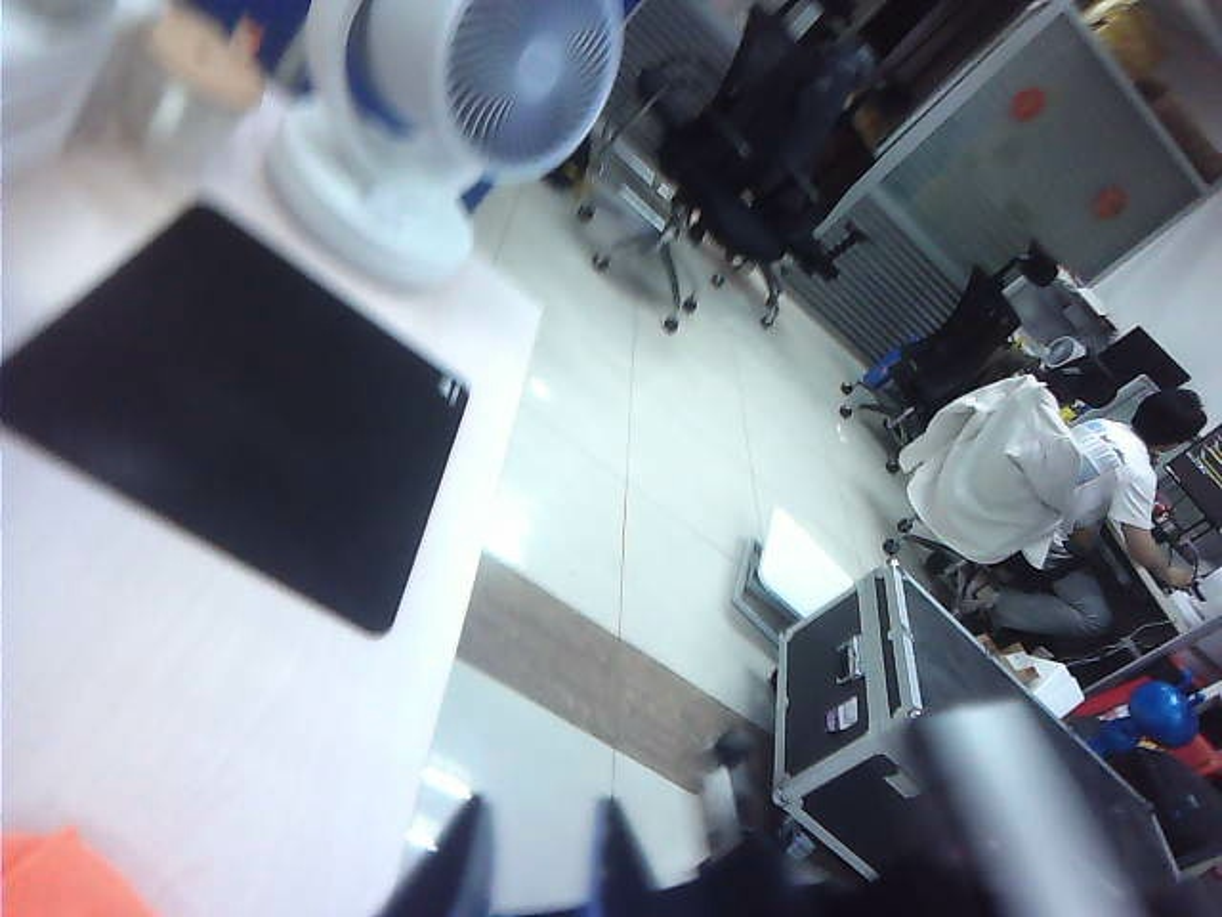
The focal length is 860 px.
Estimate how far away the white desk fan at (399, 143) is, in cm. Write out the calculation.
Physical span ≈ 26.8 cm
Opposite edges: (275, 143), (577, 143)
Span in the image = 577 - 275 = 302 px
Distance from the camera = focal length · physical span / span in the image = 860 · 26.8 / 302 = 76.3 cm
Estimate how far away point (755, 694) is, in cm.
227.6
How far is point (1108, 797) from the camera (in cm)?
213.4
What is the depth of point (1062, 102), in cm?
442.9
